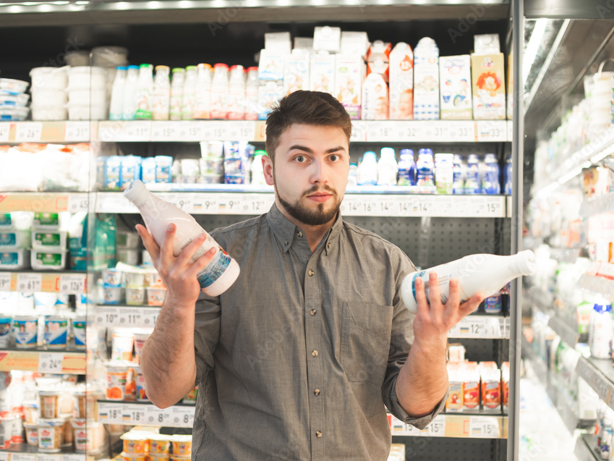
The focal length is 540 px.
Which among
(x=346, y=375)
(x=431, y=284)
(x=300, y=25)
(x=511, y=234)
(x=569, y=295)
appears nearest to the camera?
(x=431, y=284)

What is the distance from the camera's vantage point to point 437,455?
9.23 feet

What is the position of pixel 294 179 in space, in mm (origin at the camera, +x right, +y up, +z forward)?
(-31, 129, 1353)

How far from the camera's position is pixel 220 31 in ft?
8.90

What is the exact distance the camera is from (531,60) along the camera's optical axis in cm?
247

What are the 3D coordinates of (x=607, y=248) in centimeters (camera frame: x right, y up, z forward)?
(142, -9, 250)

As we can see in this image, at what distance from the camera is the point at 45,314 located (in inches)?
110

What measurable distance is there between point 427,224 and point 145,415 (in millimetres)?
1683

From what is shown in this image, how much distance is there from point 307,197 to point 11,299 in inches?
87.3

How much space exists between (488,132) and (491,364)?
1112 mm

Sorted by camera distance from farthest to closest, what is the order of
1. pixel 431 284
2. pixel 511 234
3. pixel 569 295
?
pixel 569 295
pixel 511 234
pixel 431 284

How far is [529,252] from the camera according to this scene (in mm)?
1062

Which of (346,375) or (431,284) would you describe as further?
(346,375)

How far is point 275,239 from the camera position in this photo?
1.46 meters

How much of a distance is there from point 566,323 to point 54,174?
2.95 m

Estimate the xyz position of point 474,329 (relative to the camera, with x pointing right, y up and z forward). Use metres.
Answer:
(0.74, -0.44, 2.34)

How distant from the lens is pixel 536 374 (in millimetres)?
3846

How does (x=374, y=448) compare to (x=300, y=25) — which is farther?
(x=300, y=25)

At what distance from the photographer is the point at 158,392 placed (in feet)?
4.19

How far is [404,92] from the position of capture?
2.49 meters

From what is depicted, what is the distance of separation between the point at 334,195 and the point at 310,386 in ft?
1.57

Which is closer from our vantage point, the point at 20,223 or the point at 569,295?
the point at 20,223

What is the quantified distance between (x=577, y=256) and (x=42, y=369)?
2.92 meters
